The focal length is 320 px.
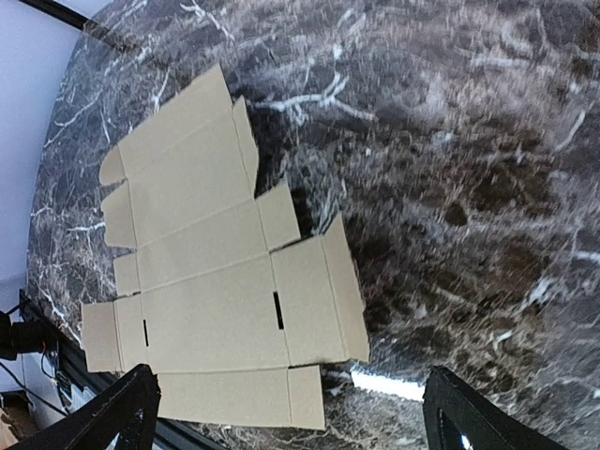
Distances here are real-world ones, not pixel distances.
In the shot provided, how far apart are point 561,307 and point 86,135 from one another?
2.097ft

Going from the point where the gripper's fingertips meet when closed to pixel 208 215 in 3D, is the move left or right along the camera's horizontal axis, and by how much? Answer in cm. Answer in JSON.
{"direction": "left", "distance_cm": 7.7}

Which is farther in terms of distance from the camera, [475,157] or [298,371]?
[298,371]

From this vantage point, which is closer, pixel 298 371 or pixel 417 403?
pixel 417 403

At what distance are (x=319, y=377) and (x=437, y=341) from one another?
0.08 m

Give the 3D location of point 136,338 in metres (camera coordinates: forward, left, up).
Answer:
(0.321, 0.176, -0.129)

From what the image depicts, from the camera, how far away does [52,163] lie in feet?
1.74

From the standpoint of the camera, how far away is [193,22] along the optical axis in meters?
0.35

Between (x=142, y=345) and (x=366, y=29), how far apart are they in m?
0.39

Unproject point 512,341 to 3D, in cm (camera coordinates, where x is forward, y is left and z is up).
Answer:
(16.6, -14.4, -7.6)

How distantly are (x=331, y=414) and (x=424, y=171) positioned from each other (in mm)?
194

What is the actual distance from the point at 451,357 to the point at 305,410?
0.352 feet

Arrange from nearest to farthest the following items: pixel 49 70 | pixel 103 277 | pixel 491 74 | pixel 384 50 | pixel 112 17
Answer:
pixel 491 74
pixel 384 50
pixel 103 277
pixel 112 17
pixel 49 70

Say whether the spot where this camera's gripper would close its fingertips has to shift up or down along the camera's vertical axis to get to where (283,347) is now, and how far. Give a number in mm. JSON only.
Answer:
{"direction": "down", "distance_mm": 43}

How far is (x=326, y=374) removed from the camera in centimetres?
22.4

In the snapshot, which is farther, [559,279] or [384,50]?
[384,50]

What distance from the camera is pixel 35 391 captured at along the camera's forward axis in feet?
1.71

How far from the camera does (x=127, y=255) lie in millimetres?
347

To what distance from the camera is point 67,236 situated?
45.0 cm

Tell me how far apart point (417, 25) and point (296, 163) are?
0.520ft

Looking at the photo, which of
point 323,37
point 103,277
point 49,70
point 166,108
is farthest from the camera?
point 49,70

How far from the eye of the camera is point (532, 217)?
16.9 cm

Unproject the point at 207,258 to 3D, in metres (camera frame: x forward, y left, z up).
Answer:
(0.287, 0.077, -0.030)

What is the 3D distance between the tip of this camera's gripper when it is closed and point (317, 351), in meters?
0.13

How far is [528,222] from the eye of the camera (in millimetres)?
170

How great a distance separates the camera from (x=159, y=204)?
32.5 cm

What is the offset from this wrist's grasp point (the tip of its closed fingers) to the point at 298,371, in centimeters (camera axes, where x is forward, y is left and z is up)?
(12.6, -0.5, -5.6)
